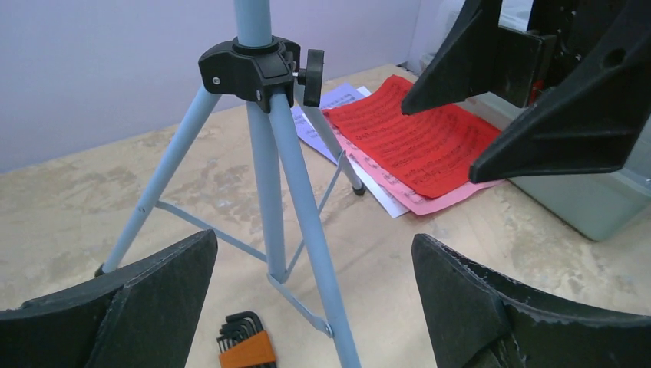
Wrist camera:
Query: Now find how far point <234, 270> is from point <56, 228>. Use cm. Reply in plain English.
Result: Taking depth into account, point <56, 228> and point <234, 270> are 24.5 cm apart.
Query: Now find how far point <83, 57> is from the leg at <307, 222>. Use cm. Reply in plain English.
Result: Taking depth into account, the leg at <307, 222> and point <83, 57> are 48.9 cm apart.
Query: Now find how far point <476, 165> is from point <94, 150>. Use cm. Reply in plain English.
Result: Taking depth into account, point <94, 150> and point <476, 165> are 59.5 cm apart.
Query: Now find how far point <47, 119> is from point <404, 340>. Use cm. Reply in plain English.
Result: Taking depth into account, point <404, 340> and point <47, 119> are 58.6 cm apart.
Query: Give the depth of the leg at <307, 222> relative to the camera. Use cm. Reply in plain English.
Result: Looking through the camera, the leg at <307, 222> is about 20.3 cm away.
